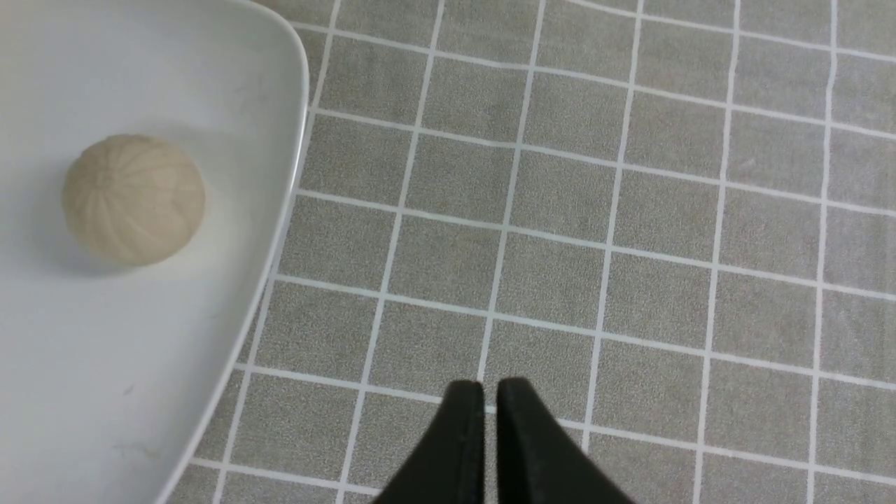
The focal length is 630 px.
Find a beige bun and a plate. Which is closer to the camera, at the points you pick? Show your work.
Beige bun: pixel (134, 198), depth ≈ 24.2 cm
Plate: pixel (231, 293), depth ≈ 26.9 cm
Depths: 24.2 < 26.9
Answer: beige bun
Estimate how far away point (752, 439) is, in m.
0.275
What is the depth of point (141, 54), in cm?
29.2
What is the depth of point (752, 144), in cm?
30.6
